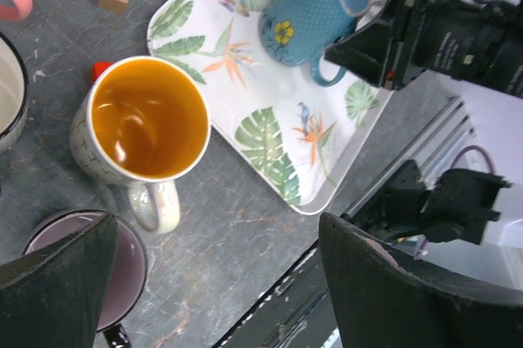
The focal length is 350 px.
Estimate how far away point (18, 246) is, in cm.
29.9
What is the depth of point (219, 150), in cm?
40.0
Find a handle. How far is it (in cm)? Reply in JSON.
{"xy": [154, 200], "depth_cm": 25.2}
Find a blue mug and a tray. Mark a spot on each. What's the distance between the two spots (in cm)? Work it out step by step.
Blue mug: at (311, 16), depth ≈ 36.6 cm
Tray: at (202, 32), depth ≈ 38.7 cm
Offset across the image ≈ 11.7 cm
Depth offset = 38.7 − 36.6 = 2.1 cm
Total distance = √(offset across the image² + depth offset²) = √(11.7² + 2.1²) = 11.9 cm
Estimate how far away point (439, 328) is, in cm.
6.7
